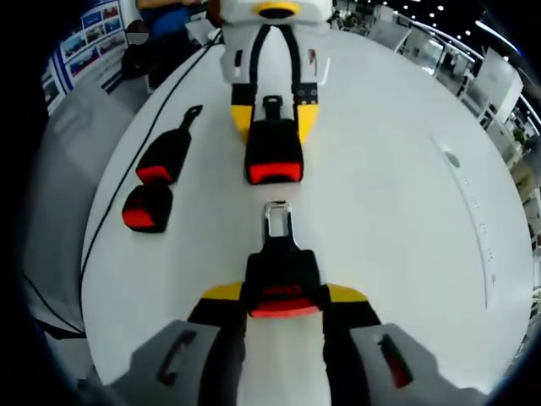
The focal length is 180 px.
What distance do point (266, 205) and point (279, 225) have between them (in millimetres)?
22

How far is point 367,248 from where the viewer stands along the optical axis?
5.35 inches

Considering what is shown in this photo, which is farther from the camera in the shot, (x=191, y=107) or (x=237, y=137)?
(x=191, y=107)

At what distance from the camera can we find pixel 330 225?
0.147m

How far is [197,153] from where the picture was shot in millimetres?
190

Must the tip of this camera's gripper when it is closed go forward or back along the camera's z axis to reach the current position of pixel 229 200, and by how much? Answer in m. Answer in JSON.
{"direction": "forward", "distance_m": 0.035}

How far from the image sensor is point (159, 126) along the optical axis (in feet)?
0.748

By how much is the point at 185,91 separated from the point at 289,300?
40.0cm

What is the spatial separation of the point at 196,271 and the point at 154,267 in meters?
0.048

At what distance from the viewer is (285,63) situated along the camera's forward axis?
32.0cm

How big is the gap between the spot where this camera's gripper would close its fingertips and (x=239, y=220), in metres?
0.067

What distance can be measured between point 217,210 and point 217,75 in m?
0.336

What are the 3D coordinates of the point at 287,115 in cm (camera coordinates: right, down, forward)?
(1.4, -12.0, 21.5)

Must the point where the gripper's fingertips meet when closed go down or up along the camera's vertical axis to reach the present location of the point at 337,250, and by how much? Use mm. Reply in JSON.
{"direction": "up", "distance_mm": 25}

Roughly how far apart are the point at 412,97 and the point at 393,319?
0.448m

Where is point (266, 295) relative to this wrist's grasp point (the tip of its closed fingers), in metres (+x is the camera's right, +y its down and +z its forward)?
(-0.011, -0.006, -0.025)

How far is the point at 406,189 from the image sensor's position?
0.526ft

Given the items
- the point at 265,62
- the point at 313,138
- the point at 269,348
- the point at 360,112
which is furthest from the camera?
the point at 265,62

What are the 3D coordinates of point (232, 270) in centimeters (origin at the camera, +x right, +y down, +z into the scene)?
(-3.6, 5.1, 13.2)

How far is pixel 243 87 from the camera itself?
13.7 centimetres

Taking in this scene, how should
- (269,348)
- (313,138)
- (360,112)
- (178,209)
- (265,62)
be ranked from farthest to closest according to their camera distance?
1. (265,62)
2. (360,112)
3. (313,138)
4. (178,209)
5. (269,348)

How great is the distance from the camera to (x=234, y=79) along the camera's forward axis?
12.9cm

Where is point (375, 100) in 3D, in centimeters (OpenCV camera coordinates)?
(17.7, -19.0, 24.3)

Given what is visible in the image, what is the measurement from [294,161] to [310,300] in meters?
0.107

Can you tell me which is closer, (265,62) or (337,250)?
(337,250)

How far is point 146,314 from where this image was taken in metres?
0.110

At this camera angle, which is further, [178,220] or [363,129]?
[363,129]
